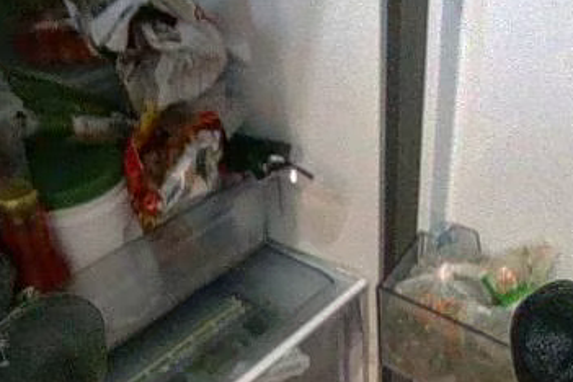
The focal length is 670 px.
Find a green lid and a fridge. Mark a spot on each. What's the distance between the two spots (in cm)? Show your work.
Green lid: at (72, 172), depth ≈ 59.1 cm
Fridge: at (567, 74), depth ≈ 45.2 cm
Difference in the image plane ≈ 38.0 cm
Depth difference = 59.1 − 45.2 = 13.9 cm
Distance = √(difference in the image plane² + depth difference²) = √(38.0² + 13.9²) = 40.5 cm
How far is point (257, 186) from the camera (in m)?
0.71
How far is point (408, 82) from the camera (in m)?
0.54
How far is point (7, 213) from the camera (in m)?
0.54
